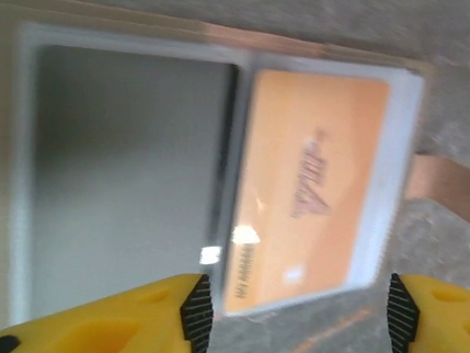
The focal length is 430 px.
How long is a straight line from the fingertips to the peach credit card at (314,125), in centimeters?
6.5 cm.
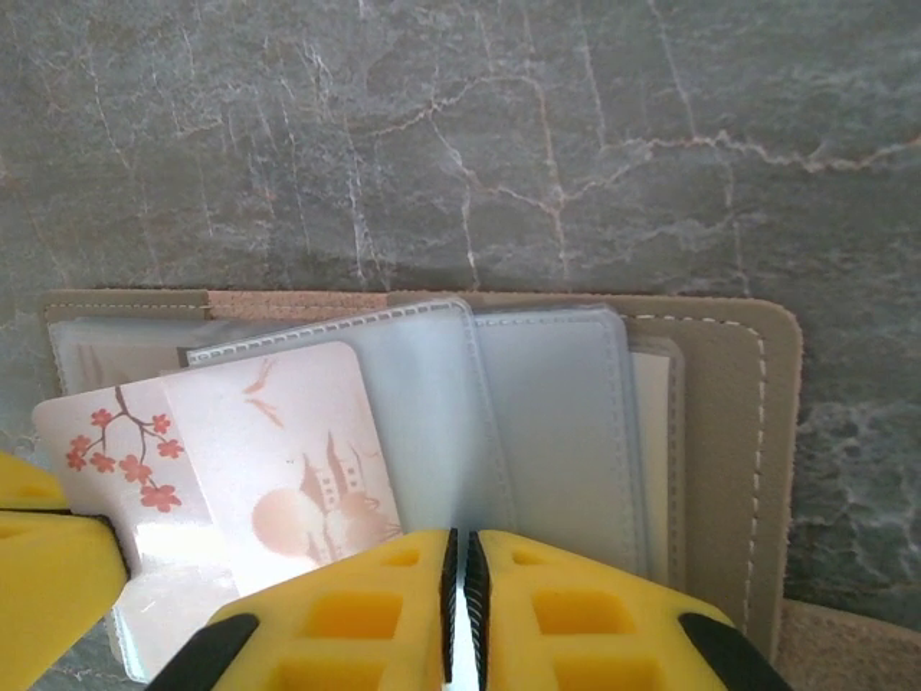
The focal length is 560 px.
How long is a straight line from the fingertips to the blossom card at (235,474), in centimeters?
4.1 cm.
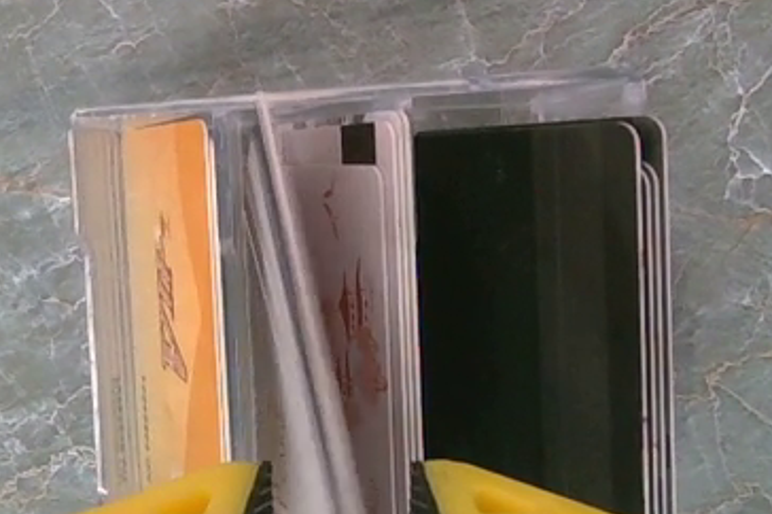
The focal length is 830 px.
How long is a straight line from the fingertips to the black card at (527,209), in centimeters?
4.9 cm.
